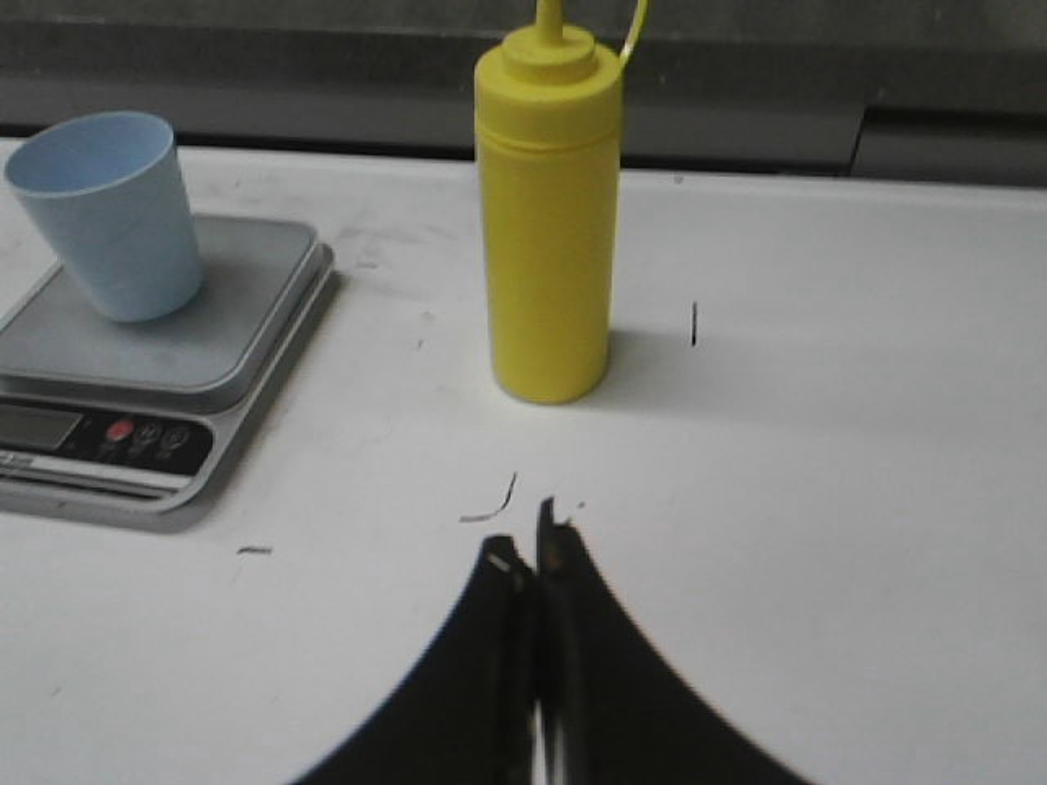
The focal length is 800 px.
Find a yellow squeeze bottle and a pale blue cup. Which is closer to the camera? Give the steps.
Yellow squeeze bottle: at (550, 82), depth ≈ 31.5 cm
Pale blue cup: at (139, 265), depth ≈ 39.8 cm
Depths: 31.5 < 39.8
Closer: yellow squeeze bottle
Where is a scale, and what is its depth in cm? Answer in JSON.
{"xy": [128, 421], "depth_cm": 39.5}
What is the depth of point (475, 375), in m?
0.443
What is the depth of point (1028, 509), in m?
0.363
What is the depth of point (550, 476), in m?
0.388
